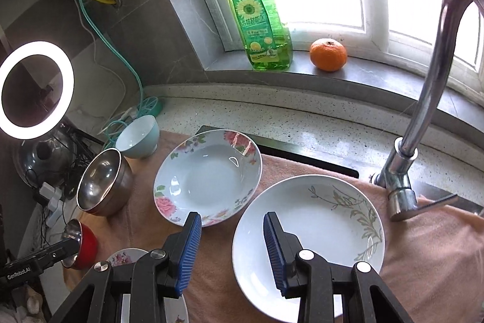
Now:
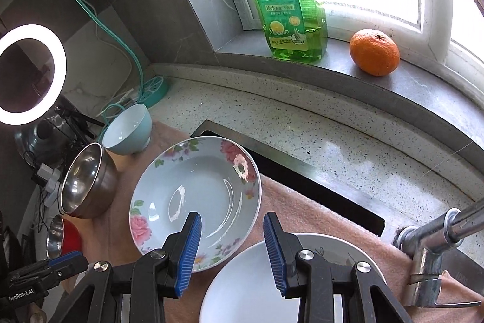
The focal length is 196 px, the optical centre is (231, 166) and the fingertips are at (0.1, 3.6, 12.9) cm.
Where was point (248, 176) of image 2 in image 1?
[249, 150]
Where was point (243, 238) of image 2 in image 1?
[255, 186]
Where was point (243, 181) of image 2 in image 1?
[245, 156]
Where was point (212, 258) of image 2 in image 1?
[233, 208]
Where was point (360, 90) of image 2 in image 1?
[321, 84]
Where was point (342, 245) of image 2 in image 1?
[326, 179]
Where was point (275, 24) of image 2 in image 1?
[254, 44]
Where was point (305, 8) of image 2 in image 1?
[274, 29]
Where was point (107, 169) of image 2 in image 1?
[125, 170]
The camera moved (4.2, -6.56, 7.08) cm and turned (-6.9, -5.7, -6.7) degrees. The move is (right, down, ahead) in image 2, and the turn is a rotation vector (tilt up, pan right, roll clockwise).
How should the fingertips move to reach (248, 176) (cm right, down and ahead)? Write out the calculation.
In image 1: (249, 150)
Lens distortion: small
Without the rotation = (249, 150) rotated by (6.9, 5.7, 6.7) degrees = (273, 129)
Shift in y = 129 - 176 = -47 px
Pixels from centre = 129 - 166 = -37 px
Depth = (focal length * move down - pixels from centre * move ahead) / shift = (196 * (-6.56) - (-37) * 7.08) / (-47) = (-1285.76 - (-261.96)) / (-47) = -1023.8 / (-47) = 21.8 cm
Right of the camera = (x - centre x) * depth / focal length = (248 - 231) * 21.8 / 196 = 1.9 cm
Down from the camera = (y - centre y) * depth / focal length = (176 - 166) * 21.8 / 196 = 1.1 cm
Offset = (right, down, depth) - fingertips = (1.9, 1.1, 21.8) - (0.1, 3.6, 12.9) = (1.8, -2.5, 8.9) cm
Between the fingers? no
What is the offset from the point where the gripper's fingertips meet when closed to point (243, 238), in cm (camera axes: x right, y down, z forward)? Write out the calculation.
In image 1: (255, 186)
Lens distortion: small
Without the rotation = (255, 186) rotated by (6.9, 5.7, 6.7) degrees = (274, 166)
Shift in y = 166 - 238 = -72 px
Pixels from centre = 166 - 166 = 0 px
Depth = (focal length * move down - pixels from centre * move ahead) / shift = (196 * (-6.56) - 0 * 7.08) / (-72) = (-1285.76 - 0) / (-72) = -1285.76 / (-72) = 17.9 cm
Right of the camera ≈ 1.1 cm
Down from the camera ≈ 7.0 cm
Offset = (right, down, depth) - fingertips = (1.1, 7.0, 17.9) - (0.1, 3.6, 12.9) = (1.0, 3.4, 5.0) cm
Between the fingers? no
